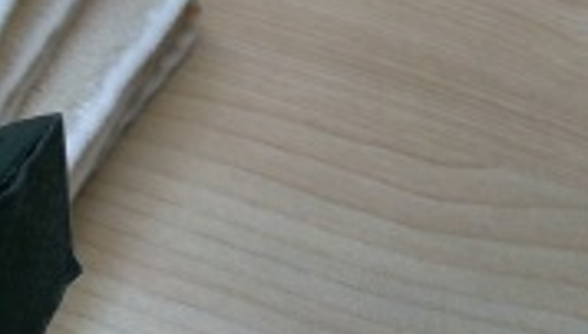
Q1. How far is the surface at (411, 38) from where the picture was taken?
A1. I'd estimate 0.193 m.

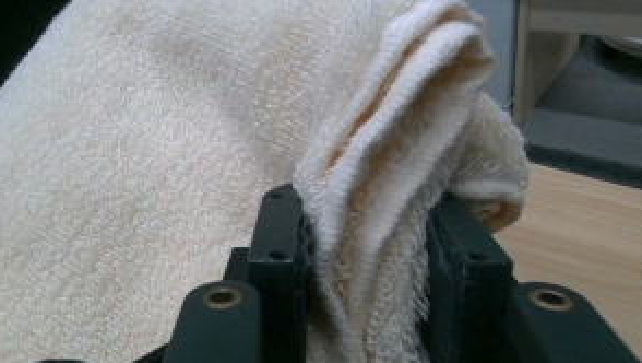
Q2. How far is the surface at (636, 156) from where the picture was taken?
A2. I'd estimate 1.274 m.

